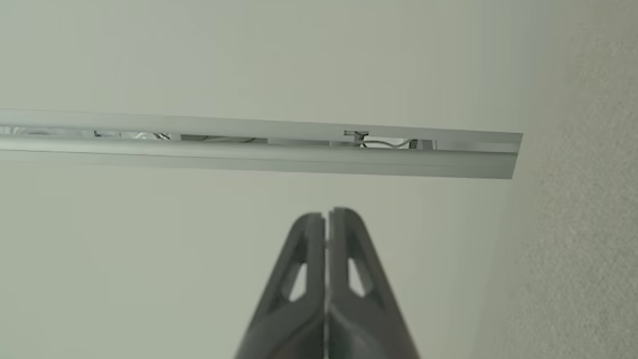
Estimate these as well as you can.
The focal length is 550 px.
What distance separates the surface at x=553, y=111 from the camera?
37.8cm.
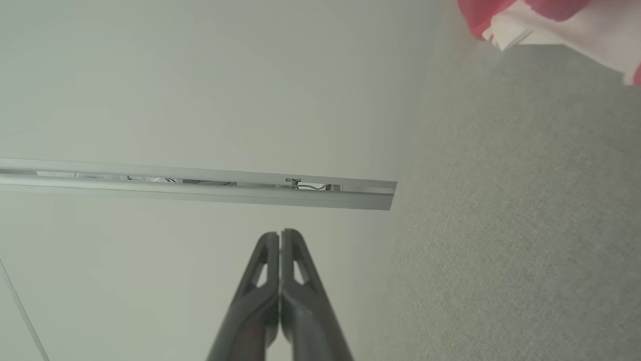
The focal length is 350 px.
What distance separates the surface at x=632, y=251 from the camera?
15.4cm.
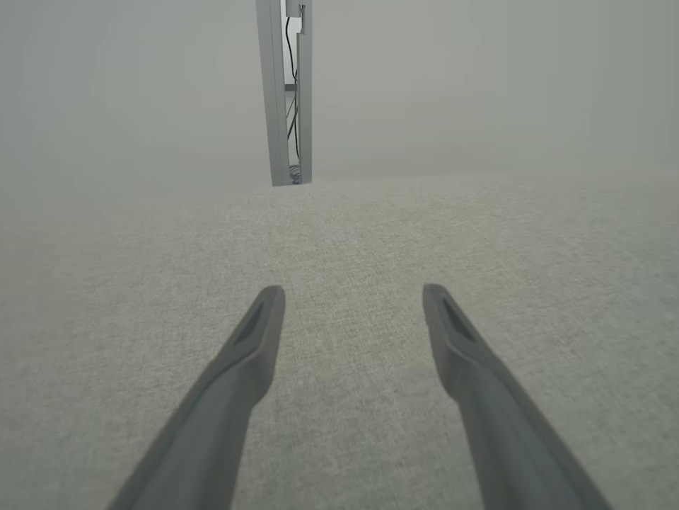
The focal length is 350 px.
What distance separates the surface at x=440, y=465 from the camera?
10.9cm.
